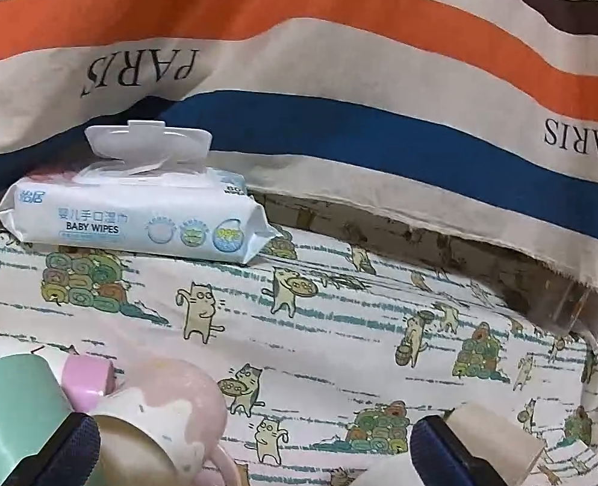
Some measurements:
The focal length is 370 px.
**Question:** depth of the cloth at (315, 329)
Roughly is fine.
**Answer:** about 30 centimeters

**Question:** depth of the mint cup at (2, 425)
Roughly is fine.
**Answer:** about 11 centimeters

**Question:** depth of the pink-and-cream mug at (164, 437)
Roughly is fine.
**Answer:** about 17 centimeters

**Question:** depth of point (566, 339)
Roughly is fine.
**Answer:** about 41 centimeters

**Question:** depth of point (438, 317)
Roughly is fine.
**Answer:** about 33 centimeters

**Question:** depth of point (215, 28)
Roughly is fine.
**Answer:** about 30 centimeters

